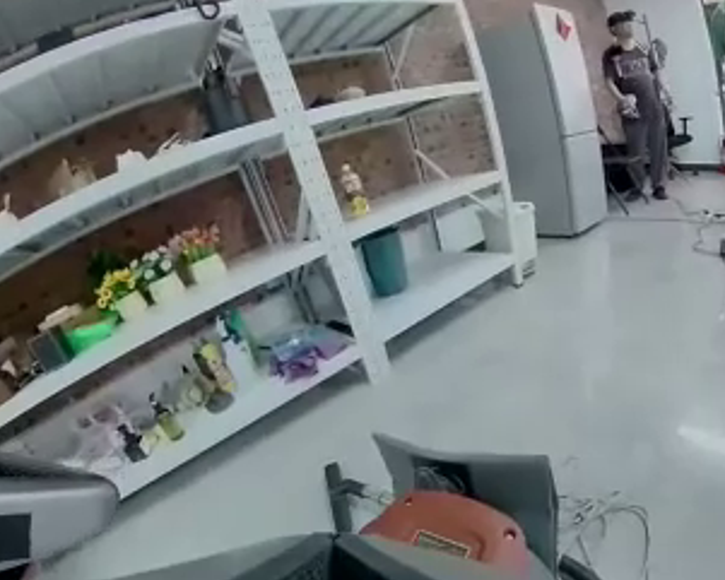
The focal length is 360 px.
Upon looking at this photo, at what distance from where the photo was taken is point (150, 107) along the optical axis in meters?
1.331

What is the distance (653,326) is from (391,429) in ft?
3.274

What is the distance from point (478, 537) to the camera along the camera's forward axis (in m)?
0.268

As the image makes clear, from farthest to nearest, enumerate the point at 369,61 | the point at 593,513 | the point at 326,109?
the point at 369,61, the point at 326,109, the point at 593,513

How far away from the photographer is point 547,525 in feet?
1.162

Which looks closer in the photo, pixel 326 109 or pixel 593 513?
pixel 593 513

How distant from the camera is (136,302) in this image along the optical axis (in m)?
1.060

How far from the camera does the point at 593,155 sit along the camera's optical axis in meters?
2.148

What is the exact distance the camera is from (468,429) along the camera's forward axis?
92.7 cm

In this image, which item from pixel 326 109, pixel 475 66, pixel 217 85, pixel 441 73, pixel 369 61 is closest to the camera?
pixel 217 85

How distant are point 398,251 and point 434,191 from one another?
0.282m

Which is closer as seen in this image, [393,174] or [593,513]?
[593,513]

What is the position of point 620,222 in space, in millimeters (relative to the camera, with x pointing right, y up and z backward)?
(1734, 524, -2271)

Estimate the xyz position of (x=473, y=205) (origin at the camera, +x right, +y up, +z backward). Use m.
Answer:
(0.705, 0.552, -2.354)

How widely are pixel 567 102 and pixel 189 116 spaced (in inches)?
77.06

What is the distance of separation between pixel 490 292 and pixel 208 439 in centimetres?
142.2

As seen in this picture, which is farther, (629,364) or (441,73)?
(441,73)

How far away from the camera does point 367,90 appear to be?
1863 millimetres

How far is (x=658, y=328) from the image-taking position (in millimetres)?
1095

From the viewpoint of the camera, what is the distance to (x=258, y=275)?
41.18 inches

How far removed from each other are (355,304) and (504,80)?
5.903ft

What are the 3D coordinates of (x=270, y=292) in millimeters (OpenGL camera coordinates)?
(-422, -4, -1674)

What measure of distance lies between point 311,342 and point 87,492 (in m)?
1.139
